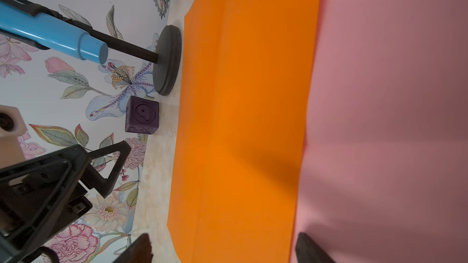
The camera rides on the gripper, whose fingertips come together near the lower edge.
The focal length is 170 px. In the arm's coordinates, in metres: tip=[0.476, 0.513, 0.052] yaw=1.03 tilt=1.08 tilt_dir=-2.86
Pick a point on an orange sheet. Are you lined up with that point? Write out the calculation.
Orange sheet: at (250, 39)
Where the gripper would land, going straight down: (262, 236)
Error right in the picture ≈ -0.001 m
Error up in the picture ≈ 0.134 m
Picture right, in the arm's axes = (cos(yaw), sin(yaw)) = (cos(1.03), sin(1.03)) = (0.515, 0.857)
Picture up, in the arm's axes = (-sin(yaw), cos(yaw)) = (-0.857, 0.515)
Move = error right × picture right + error up × picture up = -0.001 × (0.515, 0.857) + 0.134 × (-0.857, 0.515) = (-0.115, 0.068) m
New position = tip + move = (0.476, 0.513) + (-0.115, 0.068) = (0.361, 0.581) m
Distance to move = √((-0.115)² + 0.068²) = 0.134 m
Lined up (within 0.02 m)? 0.134 ≥ 0.02, so no
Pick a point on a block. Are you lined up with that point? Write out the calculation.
Block: at (141, 109)
Where the gripper would land, going straight down: (262, 236)
Error right in the picture ≈ -0.274 m
Error up in the picture ≈ 0.162 m
Picture right, in the arm's axes = (cos(yaw), sin(yaw)) = (cos(1.03), sin(1.03)) = (0.515, 0.857)
Picture up, in the arm's axes = (-sin(yaw), cos(yaw)) = (-0.857, 0.515)
Move = error right × picture right + error up × picture up = -0.274 × (0.515, 0.857) + 0.162 × (-0.857, 0.515) = (-0.280, -0.151) m
New position = tip + move = (0.476, 0.513) + (-0.280, -0.151) = (0.196, 0.362) m
Distance to move = √((-0.280)² + (-0.151)²) = 0.318 m
Lined up (within 0.02 m)? 0.318 ≥ 0.02, so no
